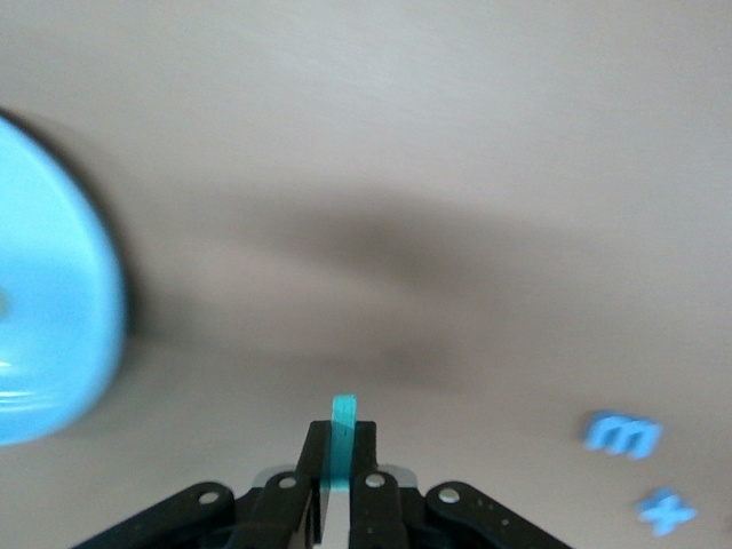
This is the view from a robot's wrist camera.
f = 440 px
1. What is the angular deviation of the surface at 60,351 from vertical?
81°
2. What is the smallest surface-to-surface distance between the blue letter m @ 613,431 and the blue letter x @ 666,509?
1.4 inches
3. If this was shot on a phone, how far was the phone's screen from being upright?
73°
